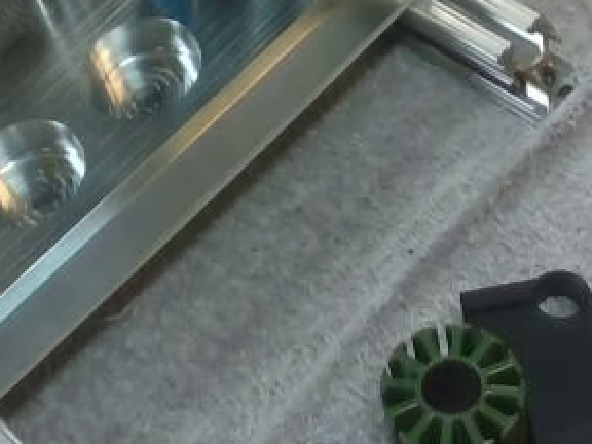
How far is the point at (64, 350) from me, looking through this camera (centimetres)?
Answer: 42.3
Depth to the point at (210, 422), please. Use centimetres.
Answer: 40.0
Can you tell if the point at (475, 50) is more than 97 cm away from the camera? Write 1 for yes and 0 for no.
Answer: 0
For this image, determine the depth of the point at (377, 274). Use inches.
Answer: 16.5
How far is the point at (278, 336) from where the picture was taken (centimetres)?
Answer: 41.2
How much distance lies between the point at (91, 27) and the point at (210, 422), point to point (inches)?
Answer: 5.4
